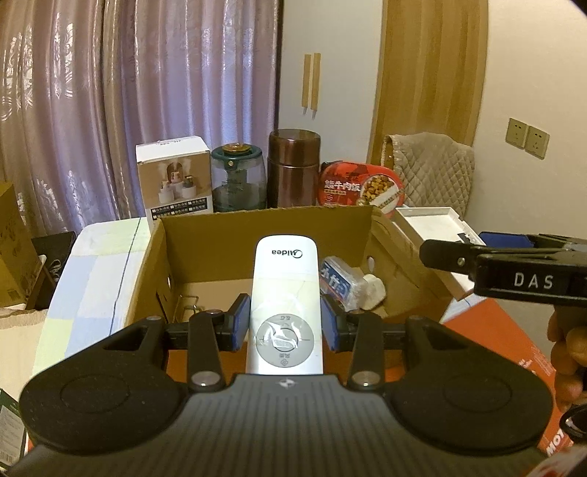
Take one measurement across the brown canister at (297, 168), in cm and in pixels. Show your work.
Actual size ≈ 10.7 cm
Edge pixels: (267, 167), (319, 169)
Apparent size = √((319 − 267)² + (169 − 167)²) = 52 px
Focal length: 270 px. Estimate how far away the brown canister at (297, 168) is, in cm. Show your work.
Distance from the camera = focal length × actual size / apparent size = 270 × 10.7 / 52 = 55.6 cm
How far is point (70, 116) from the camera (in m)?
0.95
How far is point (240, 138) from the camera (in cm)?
135.4
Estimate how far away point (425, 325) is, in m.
0.09
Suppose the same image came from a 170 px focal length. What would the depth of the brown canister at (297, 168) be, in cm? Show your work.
Distance from the camera = focal length × actual size / apparent size = 170 × 10.7 / 52 = 35.0 cm
